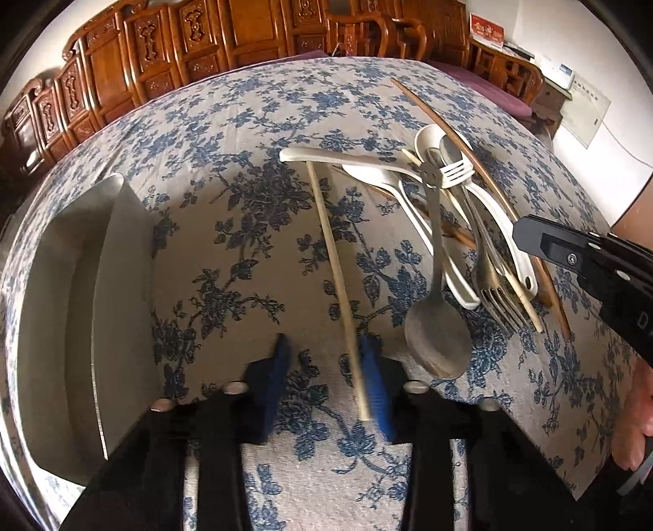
Which is the more faraway one, the metal spoon at (439, 331) or the pale chopstick at (336, 269)?
Of the two, the metal spoon at (439, 331) and the pale chopstick at (336, 269), the farther is the pale chopstick.

Which is the more faraway one, the spot at pixel (402, 428) or the spot at pixel (192, 270)?
Of the two, the spot at pixel (402, 428) and the spot at pixel (192, 270), the farther is the spot at pixel (192, 270).

Which is the more faraway one, the spot at pixel (153, 261) or the spot at pixel (363, 442)?
Of the two, the spot at pixel (153, 261) and the spot at pixel (363, 442), the farther is the spot at pixel (153, 261).

Which is the more faraway one, the spot at pixel (306, 257) or the spot at pixel (147, 171)?
Of the two, the spot at pixel (306, 257) and the spot at pixel (147, 171), the farther is the spot at pixel (147, 171).

